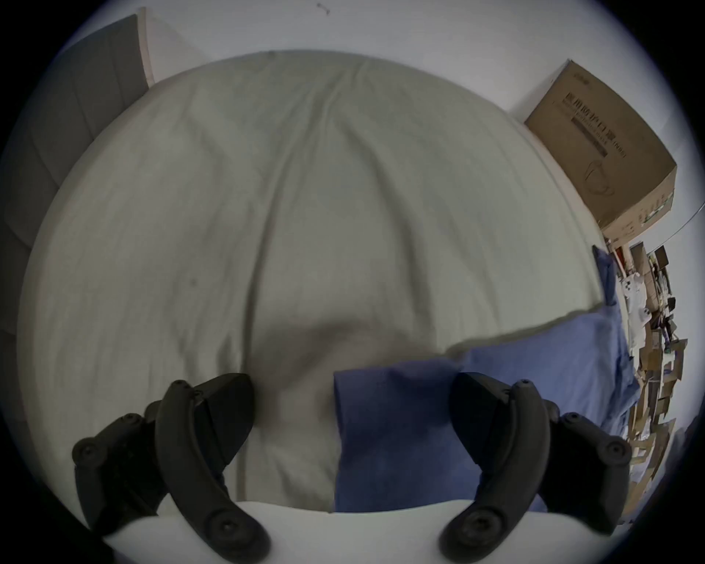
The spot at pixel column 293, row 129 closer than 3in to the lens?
No
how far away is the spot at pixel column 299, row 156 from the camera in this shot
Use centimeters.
About 13.6cm
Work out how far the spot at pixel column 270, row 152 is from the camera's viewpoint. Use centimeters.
About 13.4cm
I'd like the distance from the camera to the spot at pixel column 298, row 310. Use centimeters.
About 9.7cm
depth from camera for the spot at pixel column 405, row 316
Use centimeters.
About 10.5cm
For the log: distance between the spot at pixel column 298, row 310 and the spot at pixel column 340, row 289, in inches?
About 0.9in
